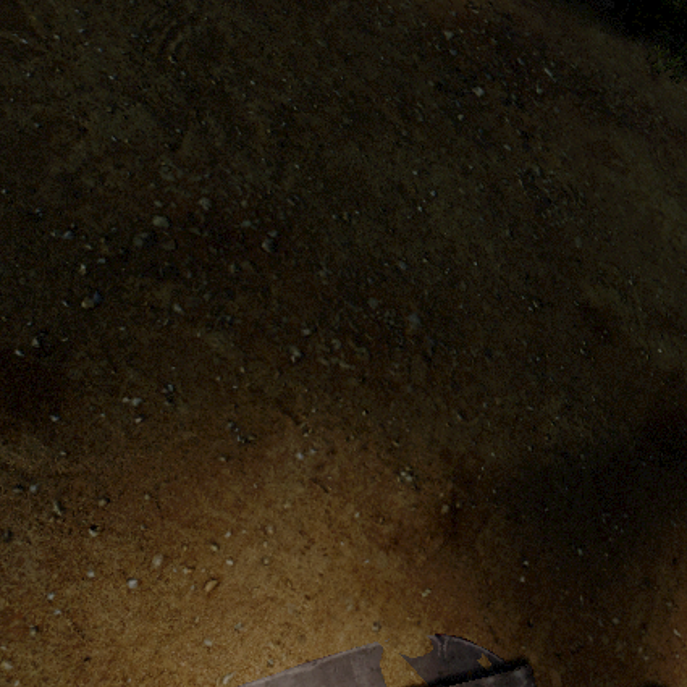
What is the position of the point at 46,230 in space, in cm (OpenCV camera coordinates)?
(-205, -76, 401)

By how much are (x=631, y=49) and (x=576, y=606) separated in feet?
34.7

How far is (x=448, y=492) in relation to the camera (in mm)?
4024

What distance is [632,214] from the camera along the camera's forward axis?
22.9 ft

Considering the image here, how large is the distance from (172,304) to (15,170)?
144 centimetres

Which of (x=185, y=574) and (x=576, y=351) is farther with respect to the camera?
(x=576, y=351)

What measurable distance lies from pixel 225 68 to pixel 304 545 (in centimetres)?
449

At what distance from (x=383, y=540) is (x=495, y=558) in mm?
977

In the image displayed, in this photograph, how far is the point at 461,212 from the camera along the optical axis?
18.3ft

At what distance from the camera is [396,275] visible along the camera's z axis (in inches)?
191

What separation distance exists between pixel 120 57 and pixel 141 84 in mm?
309

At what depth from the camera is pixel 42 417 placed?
11.2 ft

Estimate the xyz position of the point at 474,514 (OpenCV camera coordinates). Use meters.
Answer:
(1.08, 1.41, 4.00)

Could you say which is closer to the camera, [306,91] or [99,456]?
[99,456]

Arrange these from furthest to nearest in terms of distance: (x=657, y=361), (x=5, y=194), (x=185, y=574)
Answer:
(x=657, y=361) > (x=5, y=194) > (x=185, y=574)

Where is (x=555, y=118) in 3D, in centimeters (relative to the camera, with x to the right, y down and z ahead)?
(304, -315, 746)

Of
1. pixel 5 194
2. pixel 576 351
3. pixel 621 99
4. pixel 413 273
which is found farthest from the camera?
pixel 621 99

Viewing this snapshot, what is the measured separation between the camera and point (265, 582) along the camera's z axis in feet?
10.8

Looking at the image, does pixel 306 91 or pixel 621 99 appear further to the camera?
pixel 621 99

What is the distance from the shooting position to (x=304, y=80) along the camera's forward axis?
578cm

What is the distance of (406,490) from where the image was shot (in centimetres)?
391

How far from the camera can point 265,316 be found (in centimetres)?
422

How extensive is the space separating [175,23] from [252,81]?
2.79 ft
